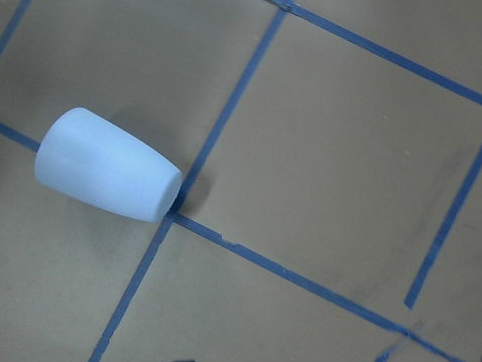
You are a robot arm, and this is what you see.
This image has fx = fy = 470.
the cup near (88, 159) real width (centimeters): 7.4
the cup near (88, 159) length (centimeters): 12.1
